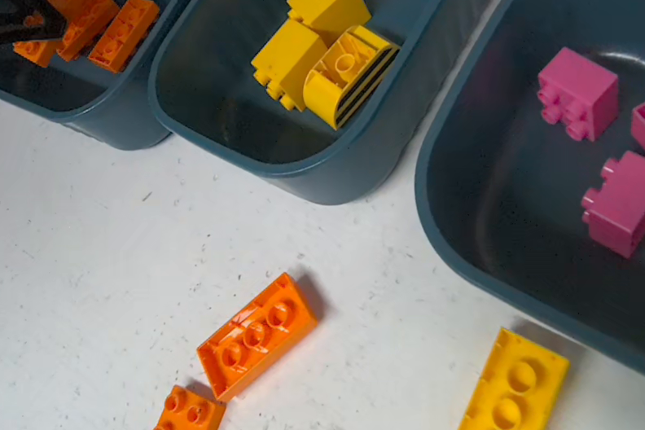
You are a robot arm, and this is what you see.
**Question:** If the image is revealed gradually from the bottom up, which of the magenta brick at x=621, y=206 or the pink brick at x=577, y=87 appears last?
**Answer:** the pink brick

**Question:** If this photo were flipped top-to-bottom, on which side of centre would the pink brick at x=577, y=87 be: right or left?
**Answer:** right

